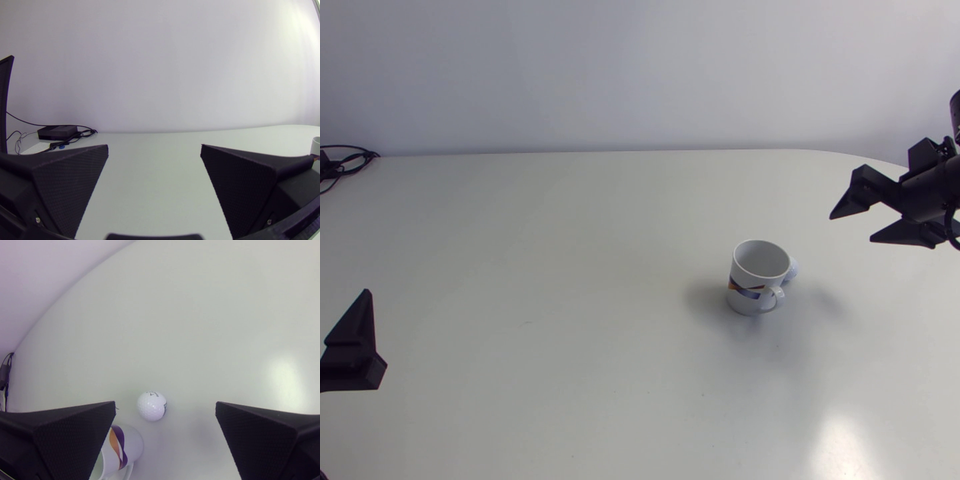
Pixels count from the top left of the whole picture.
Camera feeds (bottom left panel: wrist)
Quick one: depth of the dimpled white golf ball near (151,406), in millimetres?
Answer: 216 mm
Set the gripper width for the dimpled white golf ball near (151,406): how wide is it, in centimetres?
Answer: 4.1 cm
